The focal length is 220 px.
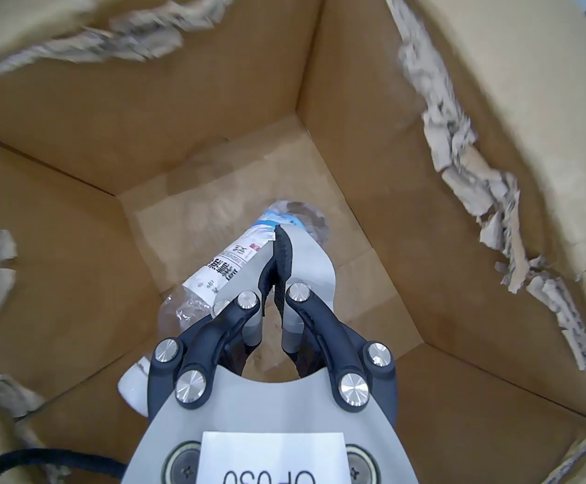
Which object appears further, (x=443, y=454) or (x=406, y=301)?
(x=406, y=301)

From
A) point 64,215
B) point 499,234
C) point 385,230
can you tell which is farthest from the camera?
point 385,230

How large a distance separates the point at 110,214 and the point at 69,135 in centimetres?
8.2

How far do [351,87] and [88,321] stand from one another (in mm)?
222

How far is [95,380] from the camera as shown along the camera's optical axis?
0.368 ft

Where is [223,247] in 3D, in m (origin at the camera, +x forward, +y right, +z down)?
(0.224, -0.073, 0.006)

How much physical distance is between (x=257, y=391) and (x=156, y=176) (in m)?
0.231

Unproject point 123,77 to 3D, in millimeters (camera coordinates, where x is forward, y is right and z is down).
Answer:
(113, -95, -92)

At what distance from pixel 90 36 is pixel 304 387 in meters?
0.168

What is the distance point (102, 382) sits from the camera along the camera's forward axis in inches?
4.57

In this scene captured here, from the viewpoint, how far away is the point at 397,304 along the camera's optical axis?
242 millimetres

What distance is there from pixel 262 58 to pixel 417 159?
0.126 meters

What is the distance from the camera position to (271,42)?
141 mm

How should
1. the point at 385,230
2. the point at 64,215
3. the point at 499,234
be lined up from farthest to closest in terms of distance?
the point at 385,230, the point at 64,215, the point at 499,234

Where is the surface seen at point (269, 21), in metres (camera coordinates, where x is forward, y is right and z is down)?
(0.126, -0.014, -0.134)

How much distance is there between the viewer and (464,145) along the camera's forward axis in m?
0.107

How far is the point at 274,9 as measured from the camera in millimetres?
120

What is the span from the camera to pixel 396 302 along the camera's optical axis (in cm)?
24.2

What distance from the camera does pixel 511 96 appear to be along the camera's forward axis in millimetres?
94

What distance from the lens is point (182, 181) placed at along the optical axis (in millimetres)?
223

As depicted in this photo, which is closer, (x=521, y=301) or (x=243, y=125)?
(x=521, y=301)

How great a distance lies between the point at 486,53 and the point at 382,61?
49mm

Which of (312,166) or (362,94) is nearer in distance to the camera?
(362,94)
